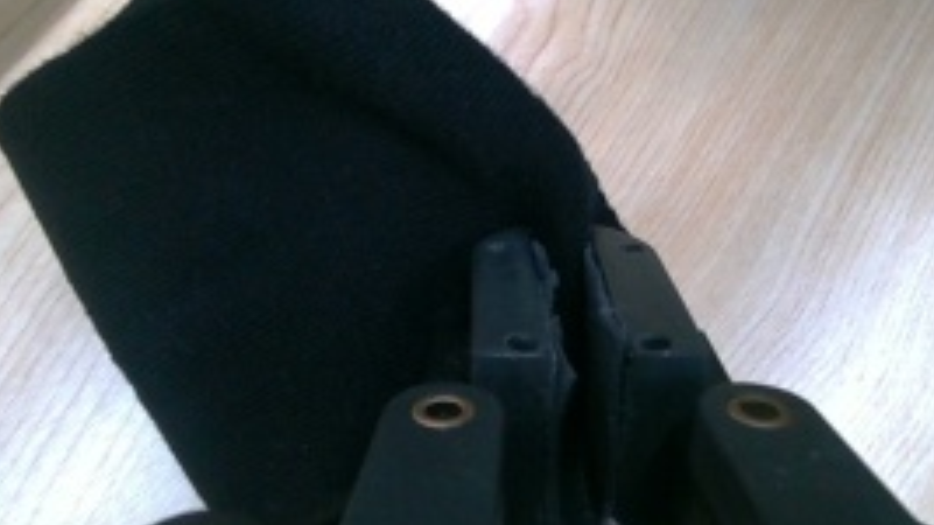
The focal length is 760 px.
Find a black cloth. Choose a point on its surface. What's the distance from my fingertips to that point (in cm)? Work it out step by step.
Where the fingertips would meet: pixel (544, 299), depth ≈ 11.4 cm
Black cloth: pixel (274, 148), depth ≈ 9.8 cm
Ahead = object depth − fingertip depth = 9.8 − 11.4 = -1.6 cm
Right of the fingertips ≈ -3.6 cm
Down from the fingertips ≈ -2.0 cm
Total distance = √(ahead² + right² + down²) = √((-1.6)² + (-3.6)² + (-2.0)²) = 4.4 cm
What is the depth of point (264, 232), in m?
0.099
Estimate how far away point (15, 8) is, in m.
0.140
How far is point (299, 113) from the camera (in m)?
0.098
